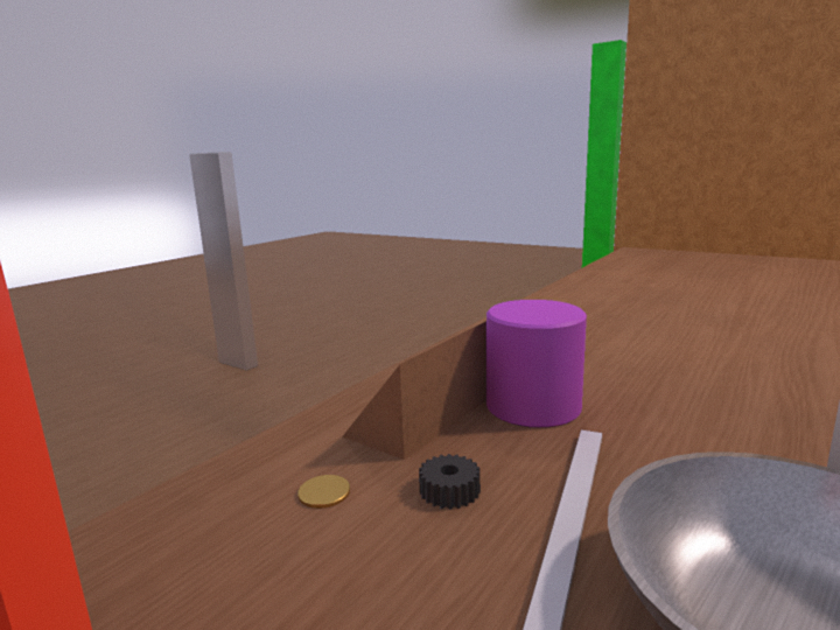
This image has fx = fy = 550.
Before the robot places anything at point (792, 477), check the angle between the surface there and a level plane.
68 degrees.

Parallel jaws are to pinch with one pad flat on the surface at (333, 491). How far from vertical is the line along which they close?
0 degrees.

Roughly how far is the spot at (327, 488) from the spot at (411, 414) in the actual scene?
1.9 in.

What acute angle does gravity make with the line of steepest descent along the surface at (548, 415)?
0 degrees.

